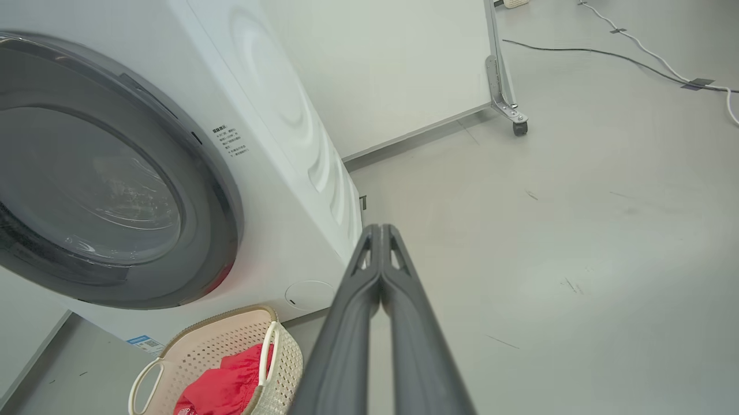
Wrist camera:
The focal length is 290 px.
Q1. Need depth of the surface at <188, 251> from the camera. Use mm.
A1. 479 millimetres, roughly.

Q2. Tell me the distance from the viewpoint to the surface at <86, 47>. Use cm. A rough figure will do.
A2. About 31 centimetres.

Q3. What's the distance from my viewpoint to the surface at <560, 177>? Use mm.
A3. About 705 millimetres from the camera.

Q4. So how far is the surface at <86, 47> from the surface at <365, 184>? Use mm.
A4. Roughly 848 millimetres in a straight line.

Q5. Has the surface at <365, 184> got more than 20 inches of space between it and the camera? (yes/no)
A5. yes

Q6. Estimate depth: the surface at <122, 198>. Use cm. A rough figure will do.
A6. Depth: 48 centimetres.

